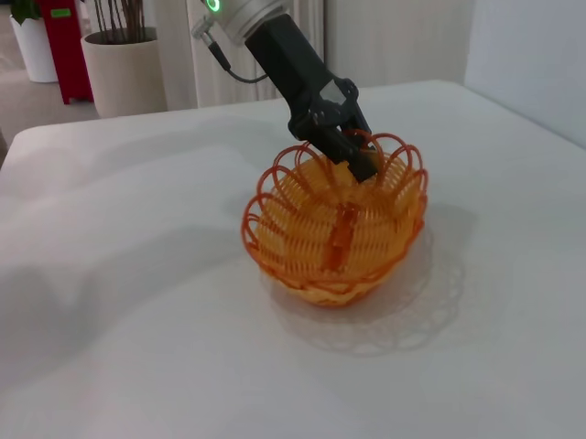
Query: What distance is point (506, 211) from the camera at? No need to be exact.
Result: I'd say 47 cm.
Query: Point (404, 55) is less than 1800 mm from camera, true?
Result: Yes.
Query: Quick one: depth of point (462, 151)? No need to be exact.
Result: About 58 cm from the camera.
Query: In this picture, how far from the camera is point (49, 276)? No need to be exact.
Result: Close to 40 cm.
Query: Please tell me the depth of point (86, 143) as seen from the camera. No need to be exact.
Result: Roughly 62 cm.
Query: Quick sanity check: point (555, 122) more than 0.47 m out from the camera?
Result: Yes.
